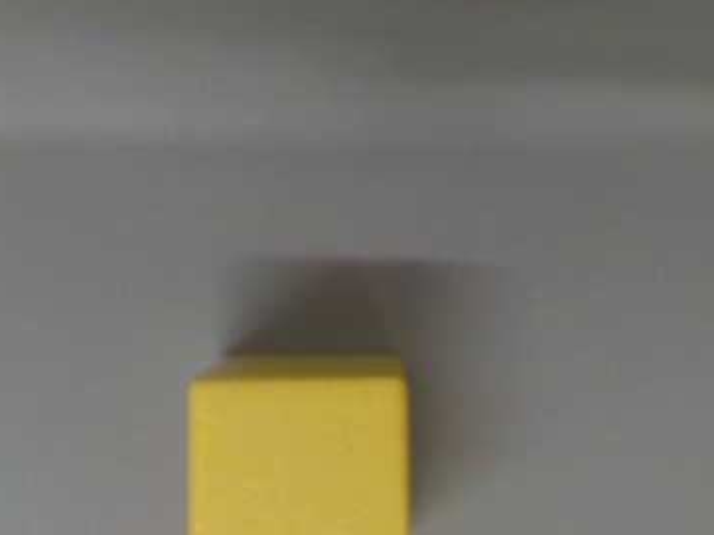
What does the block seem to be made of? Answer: Possibly painted wood or foam.
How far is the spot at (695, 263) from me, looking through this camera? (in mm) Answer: 281 mm.
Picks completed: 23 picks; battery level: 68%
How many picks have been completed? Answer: 23 picks have been completed.
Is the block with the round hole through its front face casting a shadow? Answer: It casts a shadow, but no hole is visible.
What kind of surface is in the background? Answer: A plain, smooth grey surface.
